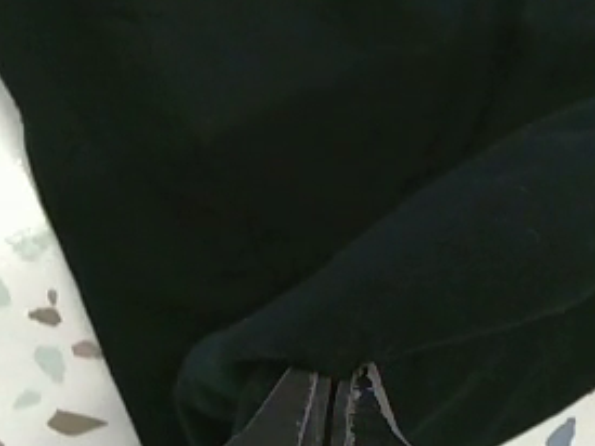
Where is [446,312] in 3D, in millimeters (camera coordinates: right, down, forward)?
(29, 18, 163)

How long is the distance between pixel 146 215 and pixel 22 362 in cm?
6.4

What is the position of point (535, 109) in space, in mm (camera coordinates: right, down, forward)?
(103, -49, 358)

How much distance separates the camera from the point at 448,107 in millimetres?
346

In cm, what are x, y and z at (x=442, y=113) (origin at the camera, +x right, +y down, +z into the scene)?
(6.0, -4.5, 34.4)

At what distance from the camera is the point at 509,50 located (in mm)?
359

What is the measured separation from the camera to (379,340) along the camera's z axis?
0.154m

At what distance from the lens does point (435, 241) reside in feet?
0.548

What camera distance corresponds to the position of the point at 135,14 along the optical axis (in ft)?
1.014

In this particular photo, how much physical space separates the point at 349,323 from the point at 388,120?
19.5 cm

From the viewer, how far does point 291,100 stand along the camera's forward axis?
32.4 centimetres

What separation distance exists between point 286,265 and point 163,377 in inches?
2.37

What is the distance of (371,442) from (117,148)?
0.221 metres

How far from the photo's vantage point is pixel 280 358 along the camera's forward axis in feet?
0.477

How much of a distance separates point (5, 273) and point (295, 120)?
0.116 meters

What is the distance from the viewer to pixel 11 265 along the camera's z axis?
0.954 ft

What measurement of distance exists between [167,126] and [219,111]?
2.0 cm

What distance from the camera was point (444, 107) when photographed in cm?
34.5
